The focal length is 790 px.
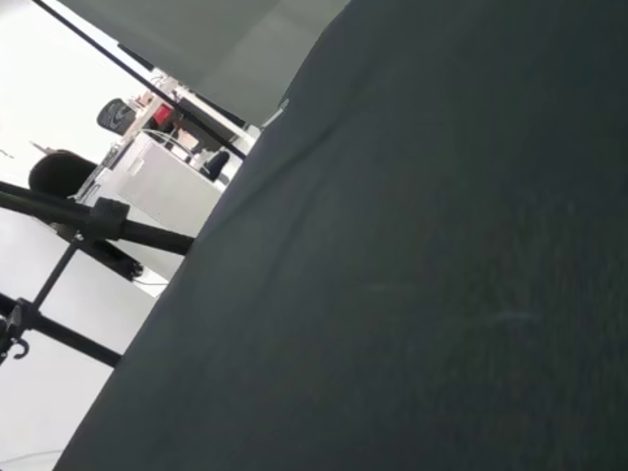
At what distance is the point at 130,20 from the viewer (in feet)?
7.340

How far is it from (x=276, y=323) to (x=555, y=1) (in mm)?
200

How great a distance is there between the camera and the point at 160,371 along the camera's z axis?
0.529 meters

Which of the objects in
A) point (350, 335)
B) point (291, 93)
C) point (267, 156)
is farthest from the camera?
point (291, 93)

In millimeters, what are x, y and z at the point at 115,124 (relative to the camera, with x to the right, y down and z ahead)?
(-1838, -1032, 7476)

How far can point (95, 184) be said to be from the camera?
2.996 meters

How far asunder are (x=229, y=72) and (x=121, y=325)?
931 mm

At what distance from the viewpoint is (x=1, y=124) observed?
25.390 ft

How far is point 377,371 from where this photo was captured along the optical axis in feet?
0.891

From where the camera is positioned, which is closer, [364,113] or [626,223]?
[626,223]

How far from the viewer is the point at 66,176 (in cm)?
336.4

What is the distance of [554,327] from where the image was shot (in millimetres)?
205

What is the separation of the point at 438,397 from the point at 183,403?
0.778 ft

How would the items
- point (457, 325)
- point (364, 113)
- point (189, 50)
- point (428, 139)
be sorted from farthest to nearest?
point (189, 50) > point (364, 113) > point (428, 139) > point (457, 325)

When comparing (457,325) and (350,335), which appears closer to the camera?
(457,325)

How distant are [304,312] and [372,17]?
1.378 feet

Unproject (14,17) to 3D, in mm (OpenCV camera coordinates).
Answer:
(-2760, -2021, 7549)

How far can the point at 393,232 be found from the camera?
342 millimetres

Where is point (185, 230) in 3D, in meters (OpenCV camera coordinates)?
(-0.450, -0.016, 2.806)

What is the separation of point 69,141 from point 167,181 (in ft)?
17.567

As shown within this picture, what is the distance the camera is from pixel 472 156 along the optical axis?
322 millimetres

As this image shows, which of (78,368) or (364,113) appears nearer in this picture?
(364,113)

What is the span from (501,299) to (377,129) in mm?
247
